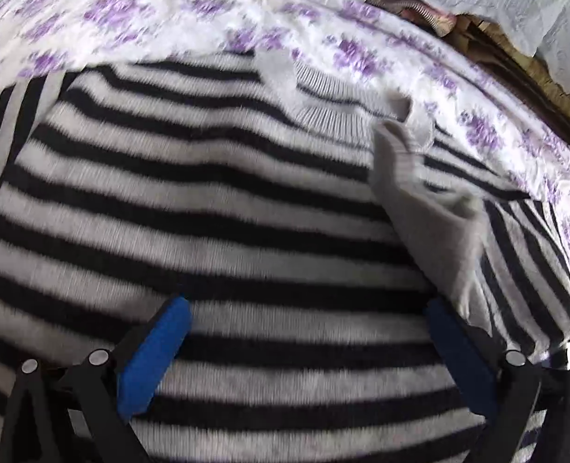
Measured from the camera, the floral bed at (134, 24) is 17.7 cm away.
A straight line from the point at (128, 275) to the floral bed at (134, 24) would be 22.2 cm long.
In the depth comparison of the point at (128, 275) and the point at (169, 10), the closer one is the point at (128, 275).
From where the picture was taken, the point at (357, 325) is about 12.3 cm away.
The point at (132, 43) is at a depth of 17.3 cm.
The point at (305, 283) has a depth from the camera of 12.7 cm.
